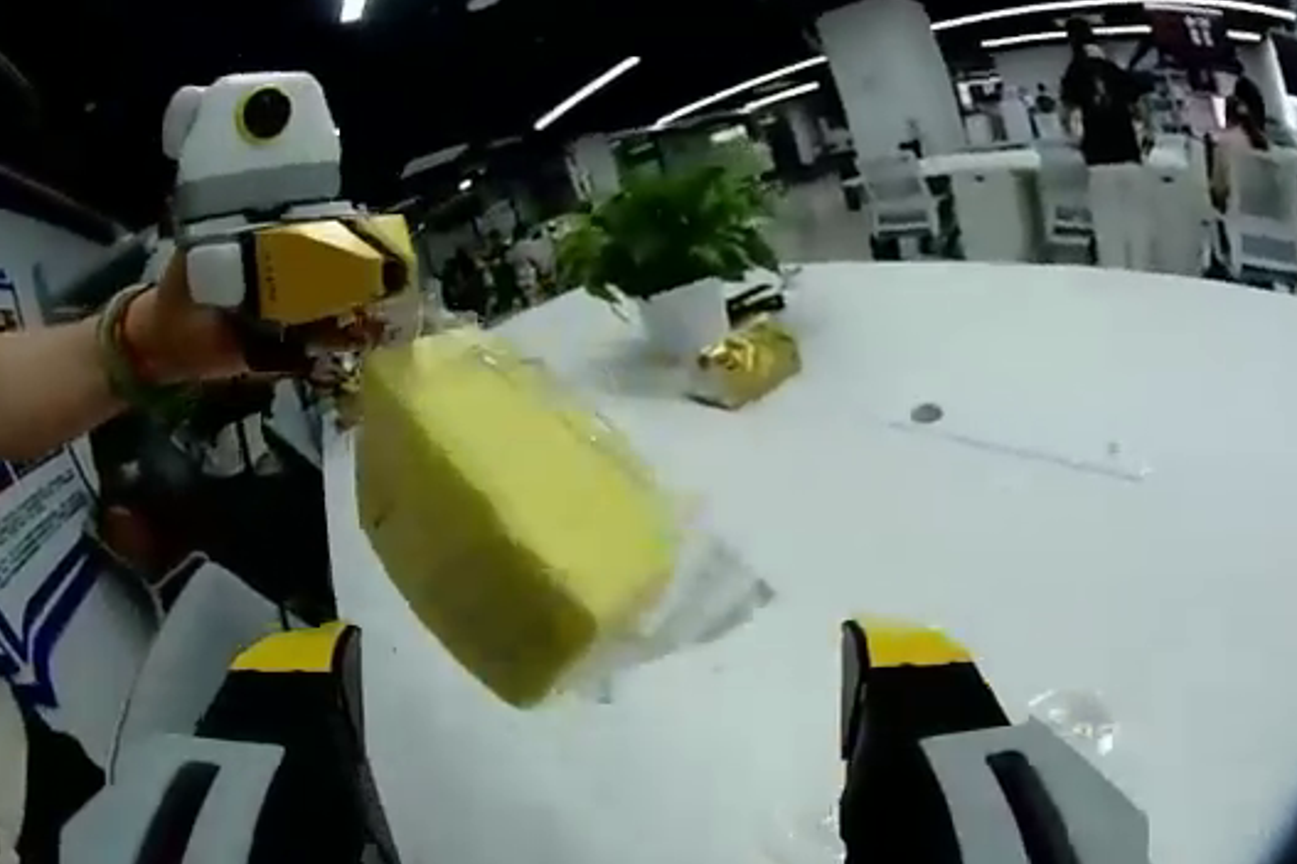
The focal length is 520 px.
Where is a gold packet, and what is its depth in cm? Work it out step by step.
Pixel: (756, 355)
Opposite edges: (726, 341), (761, 398)
Size in the image = √((761 - 726)² + (398 - 341)²) = 67 px
Physical size ≈ 8.6 cm
Depth = focal length × physical size / size in the image = 520 × 8.6 / 67 = 66.7 cm
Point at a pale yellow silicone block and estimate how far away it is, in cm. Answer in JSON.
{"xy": [527, 540], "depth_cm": 9.5}
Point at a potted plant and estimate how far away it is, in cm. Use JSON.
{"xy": [670, 237], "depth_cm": 74.8}
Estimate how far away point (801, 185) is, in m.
4.922
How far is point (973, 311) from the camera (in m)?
0.639
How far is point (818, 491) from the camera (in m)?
0.442
